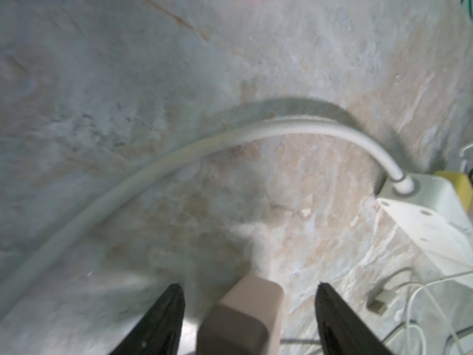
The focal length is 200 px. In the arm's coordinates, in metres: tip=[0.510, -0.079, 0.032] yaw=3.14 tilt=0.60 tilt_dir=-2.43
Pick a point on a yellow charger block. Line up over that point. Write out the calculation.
Yellow charger block: pixel (458, 179)
Spot straight below the gripper: (232, 272)
Offset right in the image ≈ 0.222 m
Offset up in the image ≈ 0.042 m
Image right, in the arm's axes = (cos(yaw), sin(yaw)) = (cos(3.14), sin(3.14)) = (-1.000, 0.002)
Image up, in the arm's axes = (-sin(yaw), cos(yaw)) = (-0.002, -1.000)
Move = offset right × image right + offset up × image up = 0.222 × (-1.000, 0.002) + 0.042 × (-0.002, -1.000) = (-0.222, -0.042) m
New position = tip + move = (0.510, -0.079) + (-0.222, -0.042) = (0.288, -0.121) m
Distance to move = √((-0.222)² + (-0.042)²) = 0.226 m
Lined up before moving (within 0.02 m)? 0.226 ≥ 0.02, so no
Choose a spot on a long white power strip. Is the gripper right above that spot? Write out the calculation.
Long white power strip: pixel (428, 212)
Spot straight below the gripper: (232, 272)
Offset right in the image ≈ 0.136 m
Offset up in the image ≈ 0.024 m
Image right, in the arm's axes = (cos(yaw), sin(yaw)) = (cos(3.14), sin(3.14)) = (-1.000, 0.002)
Image up, in the arm's axes = (-sin(yaw), cos(yaw)) = (-0.002, -1.000)
Move = offset right × image right + offset up × image up = 0.136 × (-1.000, 0.002) + 0.024 × (-0.002, -1.000) = (-0.136, -0.024) m
New position = tip + move = (0.510, -0.079) + (-0.136, -0.024) = (0.374, -0.103) m
Distance to move = √((-0.136)² + (-0.024)²) = 0.138 m
Lined up (within 0.02 m)? 0.138 ≥ 0.02, so no
